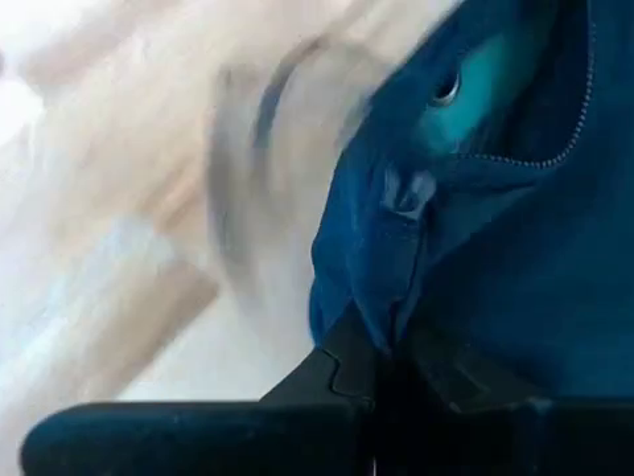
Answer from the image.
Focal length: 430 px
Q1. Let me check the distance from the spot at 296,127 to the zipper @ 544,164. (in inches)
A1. 3.7 in

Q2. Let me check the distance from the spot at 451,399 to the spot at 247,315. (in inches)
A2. 4.2 in

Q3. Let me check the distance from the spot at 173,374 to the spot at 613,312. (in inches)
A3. 6.4 in

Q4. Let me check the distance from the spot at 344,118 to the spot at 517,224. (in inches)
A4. 3.0 in

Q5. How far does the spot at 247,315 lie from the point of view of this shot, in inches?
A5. 6.1 in

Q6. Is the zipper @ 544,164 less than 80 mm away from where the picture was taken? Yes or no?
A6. No

